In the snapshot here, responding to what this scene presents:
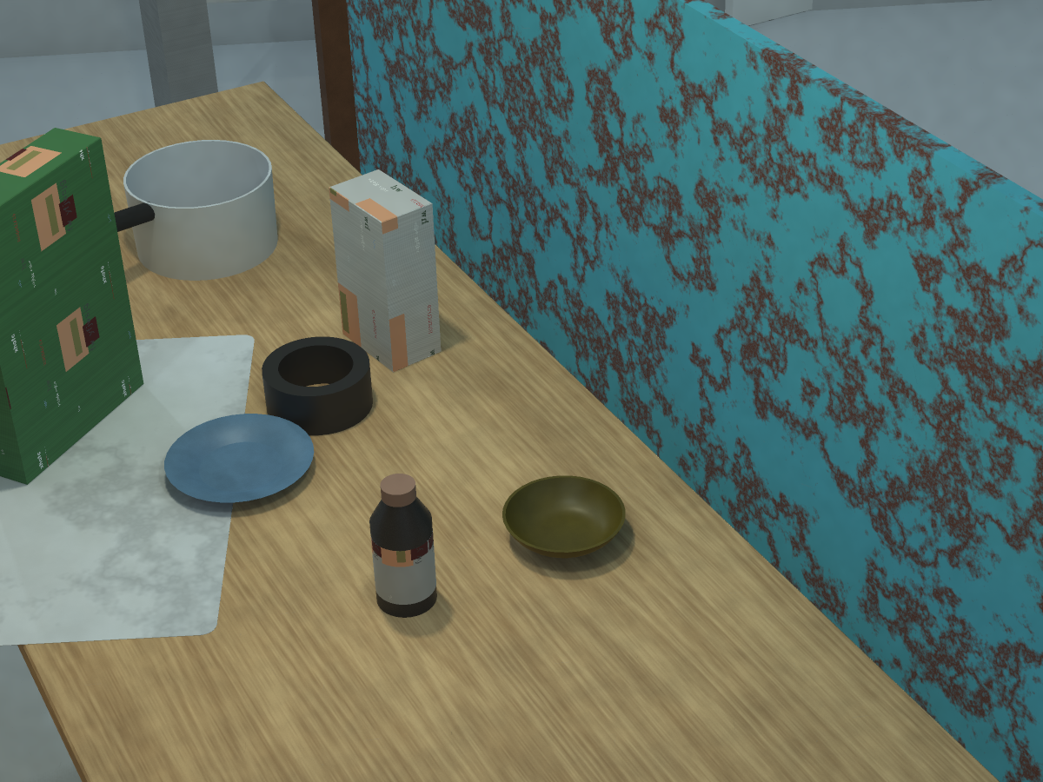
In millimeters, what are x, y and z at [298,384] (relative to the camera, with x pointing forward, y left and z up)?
(1863, 232, 7)

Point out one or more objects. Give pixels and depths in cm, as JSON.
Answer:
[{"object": "bowl", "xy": [563, 515], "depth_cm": 167.5}]

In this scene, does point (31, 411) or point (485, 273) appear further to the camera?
point (485, 273)

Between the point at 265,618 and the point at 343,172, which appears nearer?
the point at 265,618

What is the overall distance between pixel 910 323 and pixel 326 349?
0.613 m

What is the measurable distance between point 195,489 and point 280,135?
776mm

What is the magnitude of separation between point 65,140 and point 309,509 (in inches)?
16.68

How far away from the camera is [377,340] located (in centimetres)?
188.8

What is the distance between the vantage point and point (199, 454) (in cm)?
176.3

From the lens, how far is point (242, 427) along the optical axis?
1.791 metres

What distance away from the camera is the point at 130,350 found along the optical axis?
184.4 cm

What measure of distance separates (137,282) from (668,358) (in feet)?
2.012

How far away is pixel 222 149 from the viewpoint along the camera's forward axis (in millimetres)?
2139

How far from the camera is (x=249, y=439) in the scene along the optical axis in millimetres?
1785

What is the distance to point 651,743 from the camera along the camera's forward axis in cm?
143.8

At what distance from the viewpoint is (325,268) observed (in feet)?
6.785

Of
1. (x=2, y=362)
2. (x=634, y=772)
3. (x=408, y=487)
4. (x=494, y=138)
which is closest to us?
(x=634, y=772)

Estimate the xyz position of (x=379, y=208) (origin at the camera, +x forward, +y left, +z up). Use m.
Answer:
(1.809, 0.143, 0.185)
